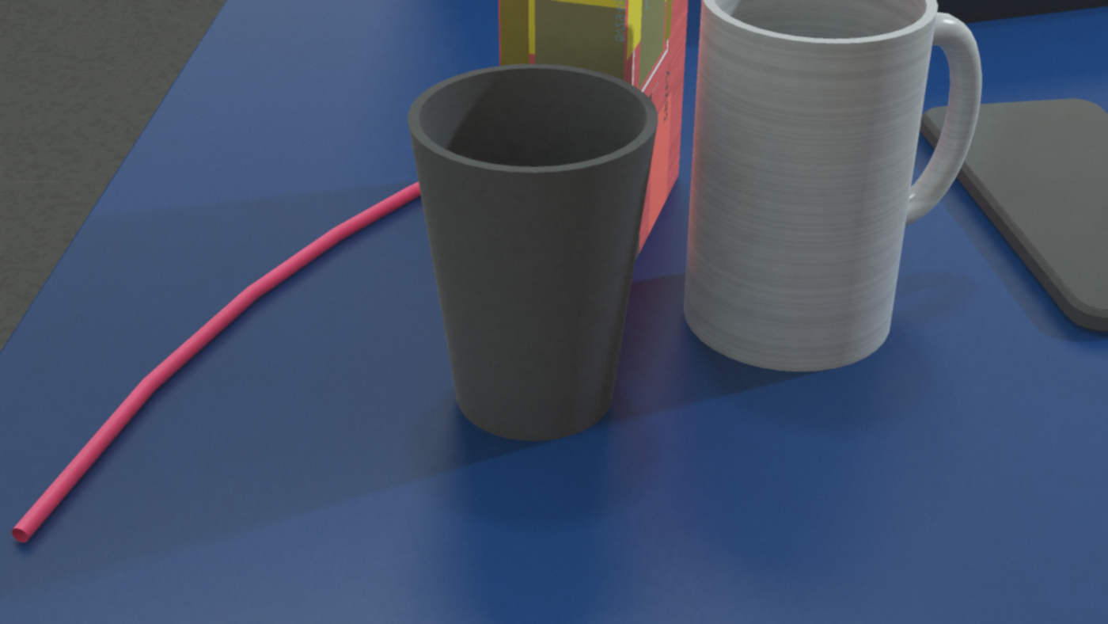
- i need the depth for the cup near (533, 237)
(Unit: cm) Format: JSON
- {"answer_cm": 39.0}
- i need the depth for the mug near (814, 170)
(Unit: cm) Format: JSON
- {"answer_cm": 42.8}
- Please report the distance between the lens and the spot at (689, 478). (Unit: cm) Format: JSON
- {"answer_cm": 42.2}
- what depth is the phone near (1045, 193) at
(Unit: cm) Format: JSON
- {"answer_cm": 54.6}
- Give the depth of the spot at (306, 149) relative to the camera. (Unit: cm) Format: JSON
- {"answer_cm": 59.3}
